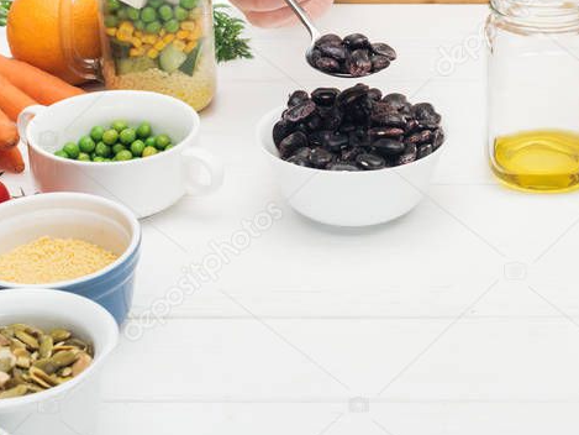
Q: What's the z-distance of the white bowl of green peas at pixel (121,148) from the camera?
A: approximately 1.23 m
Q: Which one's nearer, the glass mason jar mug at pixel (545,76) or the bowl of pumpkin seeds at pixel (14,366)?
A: the bowl of pumpkin seeds
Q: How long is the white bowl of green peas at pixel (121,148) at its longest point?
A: approximately 0.13 m
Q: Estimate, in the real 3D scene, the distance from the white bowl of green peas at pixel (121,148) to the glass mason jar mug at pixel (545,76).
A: approximately 0.27 m
